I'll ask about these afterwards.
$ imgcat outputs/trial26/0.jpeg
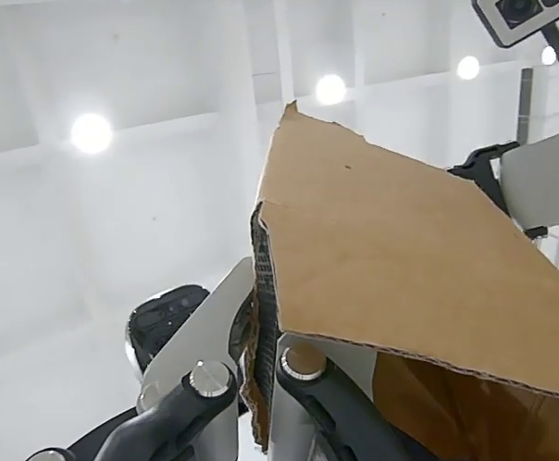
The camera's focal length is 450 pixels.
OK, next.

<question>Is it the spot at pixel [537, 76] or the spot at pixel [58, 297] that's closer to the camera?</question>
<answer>The spot at pixel [58, 297] is nearer.</answer>
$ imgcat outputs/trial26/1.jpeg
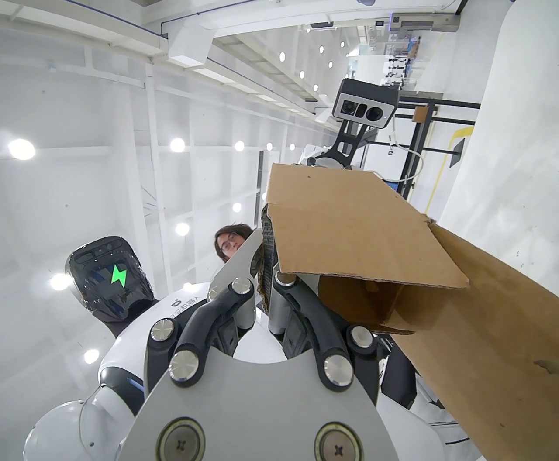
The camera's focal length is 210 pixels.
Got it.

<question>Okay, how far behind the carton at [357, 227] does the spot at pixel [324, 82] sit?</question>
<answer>Roughly 504 centimetres farther from the camera.</answer>
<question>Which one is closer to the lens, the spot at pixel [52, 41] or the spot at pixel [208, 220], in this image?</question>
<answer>The spot at pixel [52, 41] is in front.</answer>
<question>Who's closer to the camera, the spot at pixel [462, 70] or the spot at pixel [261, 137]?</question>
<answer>Pretty sure it's the spot at pixel [462, 70].</answer>
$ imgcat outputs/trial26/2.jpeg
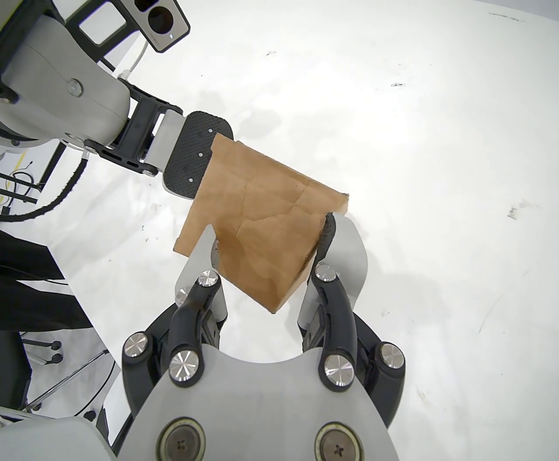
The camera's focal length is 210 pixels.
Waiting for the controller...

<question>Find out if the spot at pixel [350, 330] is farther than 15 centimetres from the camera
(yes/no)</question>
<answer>no</answer>
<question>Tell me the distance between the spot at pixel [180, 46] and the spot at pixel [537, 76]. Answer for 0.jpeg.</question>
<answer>Roughly 353 centimetres.</answer>
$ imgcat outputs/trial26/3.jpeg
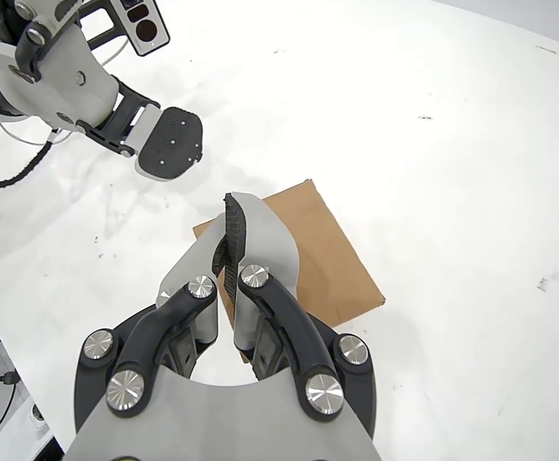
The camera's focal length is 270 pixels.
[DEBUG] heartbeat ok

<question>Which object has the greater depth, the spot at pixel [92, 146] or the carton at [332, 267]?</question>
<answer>The spot at pixel [92, 146] is further away.</answer>
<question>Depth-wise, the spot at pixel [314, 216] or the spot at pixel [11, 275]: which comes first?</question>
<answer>The nearer one is the spot at pixel [314, 216].</answer>
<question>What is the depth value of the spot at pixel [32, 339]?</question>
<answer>It's 25 centimetres away.</answer>
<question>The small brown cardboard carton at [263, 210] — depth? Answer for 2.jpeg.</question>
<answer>It's 12 centimetres away.</answer>
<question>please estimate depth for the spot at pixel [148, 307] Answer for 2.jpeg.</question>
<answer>Maybe 26 centimetres.</answer>
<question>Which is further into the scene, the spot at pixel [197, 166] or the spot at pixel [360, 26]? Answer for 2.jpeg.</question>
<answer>It's the spot at pixel [360, 26].</answer>
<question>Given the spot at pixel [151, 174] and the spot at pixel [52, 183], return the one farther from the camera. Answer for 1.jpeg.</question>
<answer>The spot at pixel [151, 174] is further.</answer>
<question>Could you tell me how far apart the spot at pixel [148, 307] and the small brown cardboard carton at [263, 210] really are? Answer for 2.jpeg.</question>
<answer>That's roughly 23 centimetres.</answer>
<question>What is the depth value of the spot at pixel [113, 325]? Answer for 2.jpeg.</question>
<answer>Estimated at 27 centimetres.</answer>
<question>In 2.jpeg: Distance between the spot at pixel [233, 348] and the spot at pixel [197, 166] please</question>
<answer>Straight line: 17 centimetres.</answer>
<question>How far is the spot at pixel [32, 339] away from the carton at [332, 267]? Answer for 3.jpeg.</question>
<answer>approx 32 centimetres</answer>
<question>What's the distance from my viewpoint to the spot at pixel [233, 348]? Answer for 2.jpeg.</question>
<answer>21 centimetres from the camera.</answer>
